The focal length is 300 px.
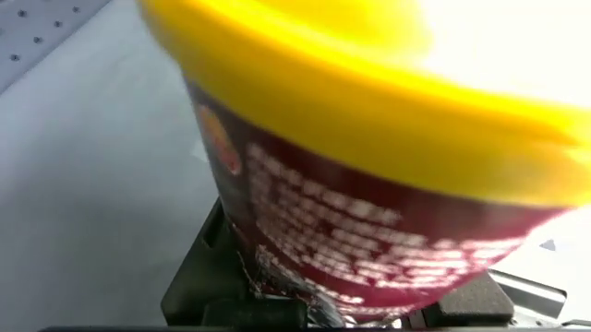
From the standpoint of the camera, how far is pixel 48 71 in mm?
258

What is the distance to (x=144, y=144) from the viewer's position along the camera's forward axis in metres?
0.240

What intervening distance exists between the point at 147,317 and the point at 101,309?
0.091 ft

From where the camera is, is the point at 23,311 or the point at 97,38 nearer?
the point at 23,311

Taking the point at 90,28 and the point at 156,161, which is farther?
the point at 90,28

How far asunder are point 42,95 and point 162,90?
92 mm

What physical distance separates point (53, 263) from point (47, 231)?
2.2 cm

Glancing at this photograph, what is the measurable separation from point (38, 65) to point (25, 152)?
0.092 metres

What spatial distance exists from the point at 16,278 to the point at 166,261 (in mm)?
85

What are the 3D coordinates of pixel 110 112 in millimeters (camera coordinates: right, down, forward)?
(-154, -50, 249)

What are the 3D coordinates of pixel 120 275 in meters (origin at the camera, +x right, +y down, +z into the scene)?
(-0.113, 0.066, 0.193)

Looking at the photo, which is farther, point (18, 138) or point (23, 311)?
point (18, 138)

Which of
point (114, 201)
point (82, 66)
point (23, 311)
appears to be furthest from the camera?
point (82, 66)

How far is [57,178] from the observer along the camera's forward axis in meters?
0.214

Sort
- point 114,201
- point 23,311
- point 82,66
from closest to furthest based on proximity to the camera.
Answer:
point 23,311 < point 114,201 < point 82,66

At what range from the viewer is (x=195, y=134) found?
0.253m

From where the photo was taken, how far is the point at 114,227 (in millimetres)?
206

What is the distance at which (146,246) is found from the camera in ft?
0.670

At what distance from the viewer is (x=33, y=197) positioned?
20.5 centimetres

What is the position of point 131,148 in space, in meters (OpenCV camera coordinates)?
(-0.129, -0.019, 0.236)

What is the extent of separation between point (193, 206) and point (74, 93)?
14.6 cm

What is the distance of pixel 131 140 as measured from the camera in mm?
240

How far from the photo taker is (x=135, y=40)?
0.297 m
